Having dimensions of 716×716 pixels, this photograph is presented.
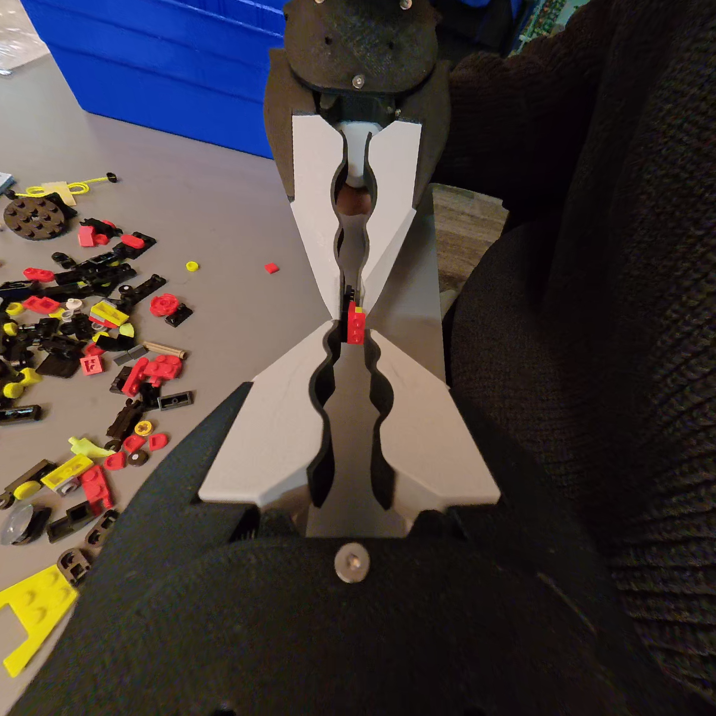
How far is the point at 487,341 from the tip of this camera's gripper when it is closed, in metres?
0.109

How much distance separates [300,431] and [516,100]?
32.6 cm

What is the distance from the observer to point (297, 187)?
14.7 centimetres

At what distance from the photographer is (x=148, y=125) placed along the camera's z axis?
0.310m

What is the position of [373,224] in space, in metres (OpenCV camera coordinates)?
(0.007, -0.066, 0.148)

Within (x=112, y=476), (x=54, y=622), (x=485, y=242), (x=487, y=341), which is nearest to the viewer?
(x=54, y=622)

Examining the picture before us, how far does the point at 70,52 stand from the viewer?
0.866ft

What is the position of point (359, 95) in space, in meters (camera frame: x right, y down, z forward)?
(0.001, -0.127, 0.145)

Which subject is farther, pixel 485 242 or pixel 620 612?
pixel 485 242

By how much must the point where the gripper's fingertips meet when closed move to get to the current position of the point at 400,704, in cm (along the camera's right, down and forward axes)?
(0.5, 5.7, -11.6)

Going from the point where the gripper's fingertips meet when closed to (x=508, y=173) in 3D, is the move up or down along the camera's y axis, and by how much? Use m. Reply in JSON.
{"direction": "up", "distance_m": 0.160}

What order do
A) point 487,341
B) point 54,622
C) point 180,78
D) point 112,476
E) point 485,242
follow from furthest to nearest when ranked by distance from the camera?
point 485,242 → point 180,78 → point 487,341 → point 112,476 → point 54,622

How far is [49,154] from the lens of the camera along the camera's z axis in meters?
0.261

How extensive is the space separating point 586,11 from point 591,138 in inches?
5.44

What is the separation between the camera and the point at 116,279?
0.202 m

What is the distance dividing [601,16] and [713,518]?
1.086 ft

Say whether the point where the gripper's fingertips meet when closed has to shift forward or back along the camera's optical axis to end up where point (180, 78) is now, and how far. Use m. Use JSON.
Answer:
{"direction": "forward", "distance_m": 0.120}

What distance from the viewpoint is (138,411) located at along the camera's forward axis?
0.526 feet

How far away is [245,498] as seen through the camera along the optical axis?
6.4 centimetres

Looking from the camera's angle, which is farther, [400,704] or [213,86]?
[213,86]

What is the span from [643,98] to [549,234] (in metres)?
0.109

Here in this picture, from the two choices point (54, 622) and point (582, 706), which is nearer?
point (582, 706)

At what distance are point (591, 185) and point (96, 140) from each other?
0.416m

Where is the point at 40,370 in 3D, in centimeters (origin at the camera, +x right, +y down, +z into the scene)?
(-17.2, 0.7, 16.2)

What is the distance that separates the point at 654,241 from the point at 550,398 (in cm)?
8.2

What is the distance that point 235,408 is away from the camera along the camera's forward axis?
86 mm

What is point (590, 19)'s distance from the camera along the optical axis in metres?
0.224
